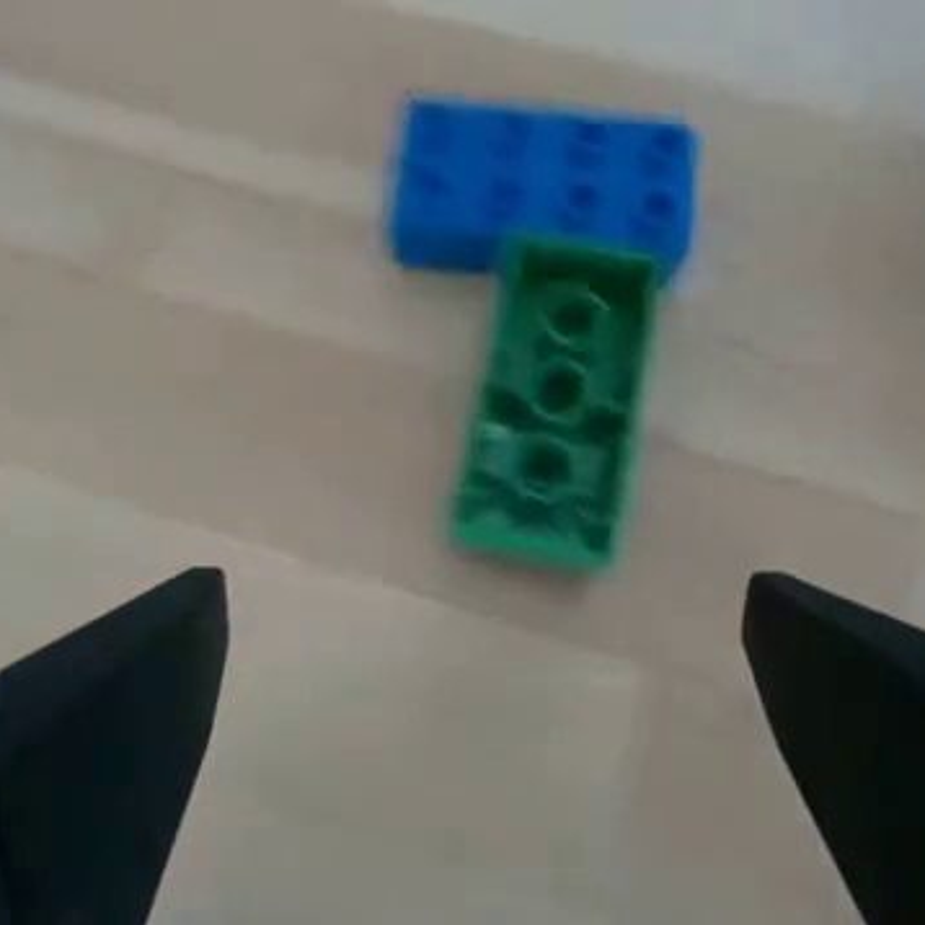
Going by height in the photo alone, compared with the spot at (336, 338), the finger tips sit lower.
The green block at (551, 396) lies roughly 2.8 inches from the fingertips.
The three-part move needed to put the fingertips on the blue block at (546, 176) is 0.6 inches right, 1.9 inches up and 3.6 inches forward.
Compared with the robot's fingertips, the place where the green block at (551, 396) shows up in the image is higher.
